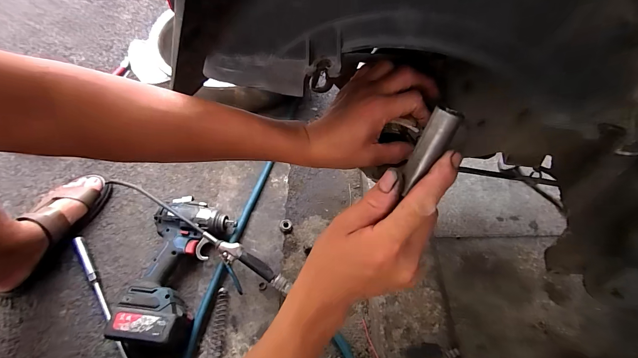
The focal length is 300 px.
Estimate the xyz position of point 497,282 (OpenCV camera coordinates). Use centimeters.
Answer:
(30.4, 17.7, 51.7)

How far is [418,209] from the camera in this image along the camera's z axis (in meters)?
0.21

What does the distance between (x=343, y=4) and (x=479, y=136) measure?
0.26 metres

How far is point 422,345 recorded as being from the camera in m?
0.47

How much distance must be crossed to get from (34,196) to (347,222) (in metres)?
0.76

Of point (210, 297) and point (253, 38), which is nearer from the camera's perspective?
point (253, 38)

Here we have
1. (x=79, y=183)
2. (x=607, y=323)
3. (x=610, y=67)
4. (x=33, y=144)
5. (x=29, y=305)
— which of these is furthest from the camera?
(x=79, y=183)

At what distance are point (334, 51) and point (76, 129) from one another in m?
0.24

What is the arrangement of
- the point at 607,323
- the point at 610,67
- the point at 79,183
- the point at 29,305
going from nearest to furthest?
the point at 610,67
the point at 607,323
the point at 29,305
the point at 79,183

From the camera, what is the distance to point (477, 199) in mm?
603

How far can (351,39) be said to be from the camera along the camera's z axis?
0.24 m

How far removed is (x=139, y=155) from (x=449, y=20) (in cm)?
29.7

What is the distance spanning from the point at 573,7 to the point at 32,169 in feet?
3.15

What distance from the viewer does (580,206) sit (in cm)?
35.1

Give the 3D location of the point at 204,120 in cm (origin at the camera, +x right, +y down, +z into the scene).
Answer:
(-11.3, -5.8, 29.9)

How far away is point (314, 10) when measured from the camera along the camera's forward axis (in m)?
0.23

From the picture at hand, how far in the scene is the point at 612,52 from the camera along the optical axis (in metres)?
0.20

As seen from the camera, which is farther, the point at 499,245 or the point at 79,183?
the point at 79,183

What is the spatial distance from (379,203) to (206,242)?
420 mm

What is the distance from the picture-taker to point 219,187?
2.238ft

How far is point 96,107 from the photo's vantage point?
0.27 m

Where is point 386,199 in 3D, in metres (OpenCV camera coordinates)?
(0.052, 0.016, 0.230)
